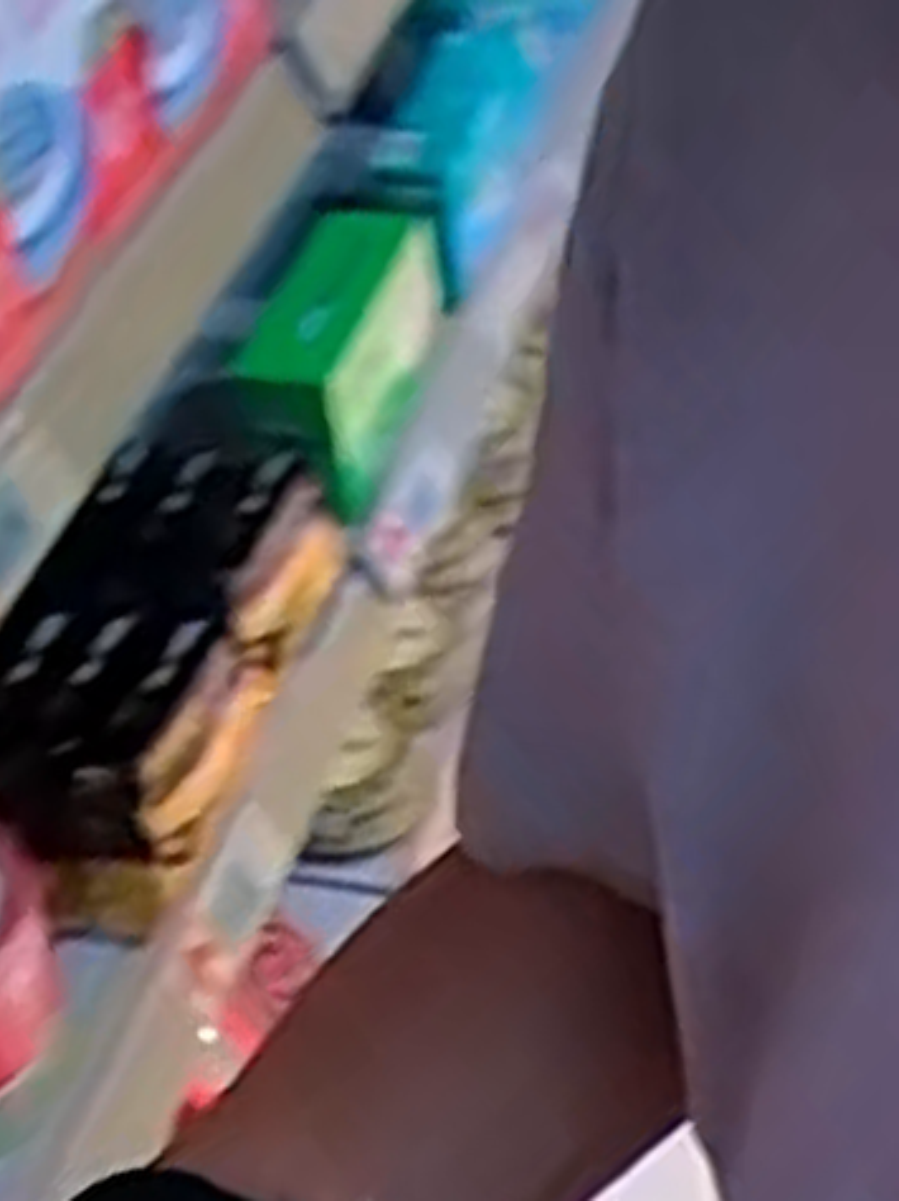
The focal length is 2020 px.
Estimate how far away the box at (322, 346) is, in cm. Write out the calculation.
Edge pixels: (438, 229), (325, 478)
Physical span ≈ 15.1 cm
Span in the image = √((438 - 325)² + (478 - 229)²) = 273 px
Depth = focal length × physical span / span in the image = 2020 × 15.1 / 273 = 111.7 cm
